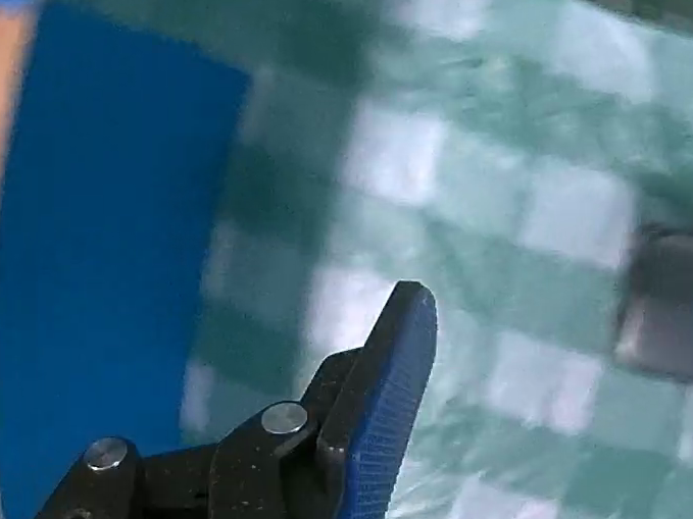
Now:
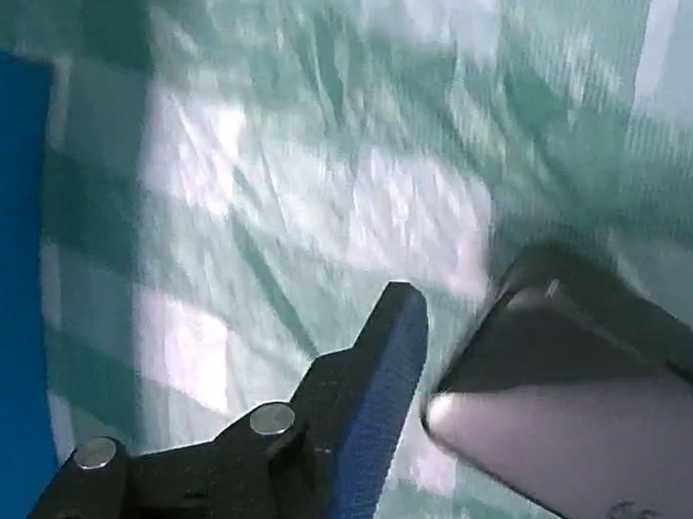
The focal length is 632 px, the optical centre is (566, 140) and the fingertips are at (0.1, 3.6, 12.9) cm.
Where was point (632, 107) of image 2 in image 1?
out of view
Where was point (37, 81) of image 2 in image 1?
[235, 85]
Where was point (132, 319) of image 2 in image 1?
[304, 293]
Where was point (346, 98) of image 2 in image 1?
[536, 124]
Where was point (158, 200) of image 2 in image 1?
[354, 193]
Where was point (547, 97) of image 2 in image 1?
[680, 131]
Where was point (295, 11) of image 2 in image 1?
[498, 54]
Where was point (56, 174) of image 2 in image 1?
[241, 166]
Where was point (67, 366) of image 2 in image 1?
[219, 333]
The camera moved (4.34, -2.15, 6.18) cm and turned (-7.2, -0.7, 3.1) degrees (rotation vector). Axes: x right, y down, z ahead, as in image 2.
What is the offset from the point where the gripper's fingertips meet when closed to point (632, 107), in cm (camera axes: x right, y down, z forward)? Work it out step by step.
Same point in image 1: out of view, so can't triangulate
Depth ≈ 14.2 cm
Right of the camera = (x − centre x) × depth ÷ focal length = (632 − 566) × 14.2 ÷ 632 = 1.5 cm
Down from the camera = (y − centre y) × depth ÷ focal length = (107 − 140) × 14.2 ÷ 632 = -0.7 cm
From the fingertips = (right, down, depth) − fingertips = (1.5, -0.7, 14.2) − (0.1, 3.6, 12.9) = (1.4, -4.3, 1.3) cm
Between the fingers? no
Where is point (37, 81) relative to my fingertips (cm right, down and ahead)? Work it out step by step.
Same point in image 1: (235, 85)
Lens distortion: too large to triangulate
Depth ≈ 14.1 cm
Right of the camera ≈ -16.1 cm
Down from the camera ≈ -1.8 cm
From the fingertips = (right, down, depth) − fingertips = (-16.1, -1.8, 14.1) − (0.1, 3.6, 12.9) = (-16.2, -5.4, 1.2) cm
Between the fingers? no
